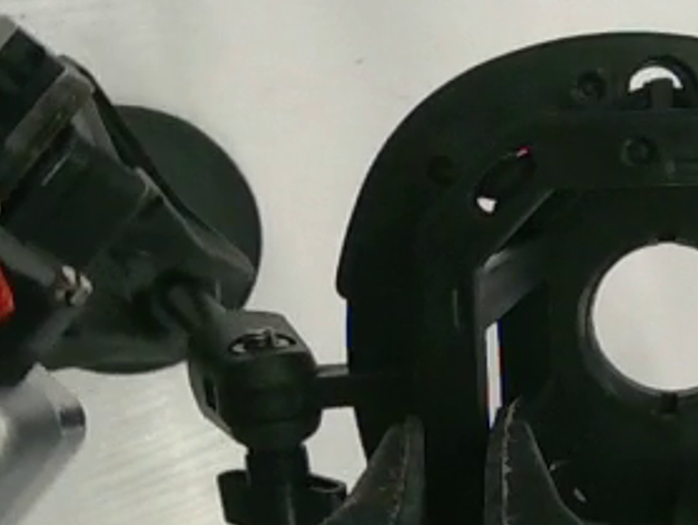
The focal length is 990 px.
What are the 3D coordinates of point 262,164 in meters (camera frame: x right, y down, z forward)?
(-0.037, -0.043, 0.448)

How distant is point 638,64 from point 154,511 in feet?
1.117

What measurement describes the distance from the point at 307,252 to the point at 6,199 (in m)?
0.265

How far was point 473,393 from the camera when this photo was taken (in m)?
0.169

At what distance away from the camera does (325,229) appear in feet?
1.512

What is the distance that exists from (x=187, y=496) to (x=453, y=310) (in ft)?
1.015

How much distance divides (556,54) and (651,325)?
0.390 metres

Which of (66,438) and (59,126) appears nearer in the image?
(66,438)

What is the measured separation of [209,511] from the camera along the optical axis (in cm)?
45.5

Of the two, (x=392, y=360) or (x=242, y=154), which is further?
(x=242, y=154)

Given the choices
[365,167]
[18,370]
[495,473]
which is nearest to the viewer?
[495,473]

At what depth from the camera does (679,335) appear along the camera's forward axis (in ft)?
1.772

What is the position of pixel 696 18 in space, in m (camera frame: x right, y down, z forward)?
(0.189, -0.133, 0.522)

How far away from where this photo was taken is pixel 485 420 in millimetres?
168

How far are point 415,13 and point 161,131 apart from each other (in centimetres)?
13.1

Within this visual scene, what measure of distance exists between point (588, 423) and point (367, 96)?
31.0 centimetres

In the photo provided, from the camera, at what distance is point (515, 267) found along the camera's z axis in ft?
0.568

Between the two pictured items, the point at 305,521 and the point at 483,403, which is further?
the point at 305,521

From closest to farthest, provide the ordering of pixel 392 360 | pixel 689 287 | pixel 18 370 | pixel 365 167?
pixel 18 370 → pixel 392 360 → pixel 365 167 → pixel 689 287

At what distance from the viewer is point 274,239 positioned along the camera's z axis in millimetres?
453

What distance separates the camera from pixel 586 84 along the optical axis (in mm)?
171

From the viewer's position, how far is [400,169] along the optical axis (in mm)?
176

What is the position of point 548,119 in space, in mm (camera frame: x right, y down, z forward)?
(35, -25, 169)
